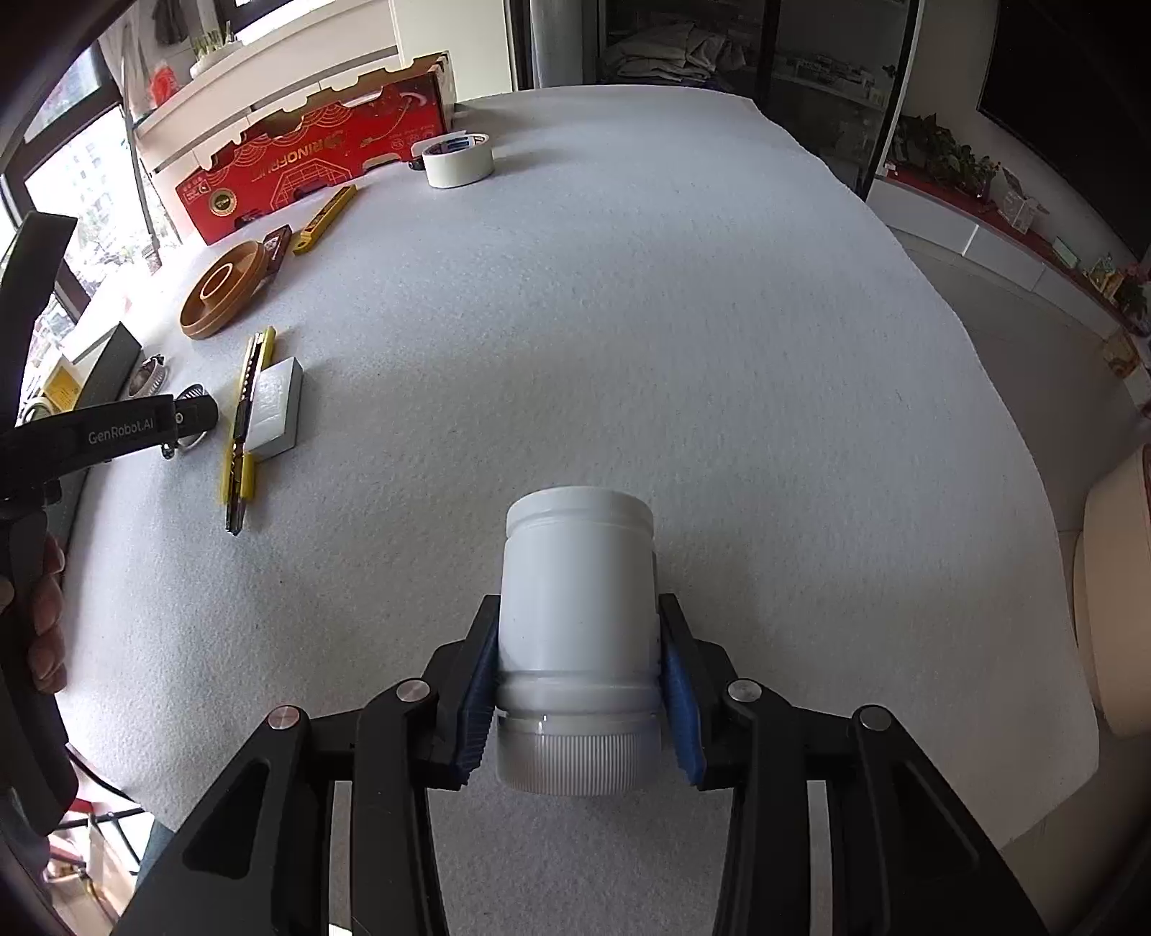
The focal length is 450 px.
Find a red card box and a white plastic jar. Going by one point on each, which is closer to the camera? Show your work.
Red card box: at (345, 144), depth ≈ 26.9 cm
White plastic jar: at (577, 697), depth ≈ 8.3 cm
Depths: 8.3 < 26.9
Closer: white plastic jar
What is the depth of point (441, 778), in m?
0.064
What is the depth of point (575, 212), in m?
0.235
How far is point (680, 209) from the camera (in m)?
0.236
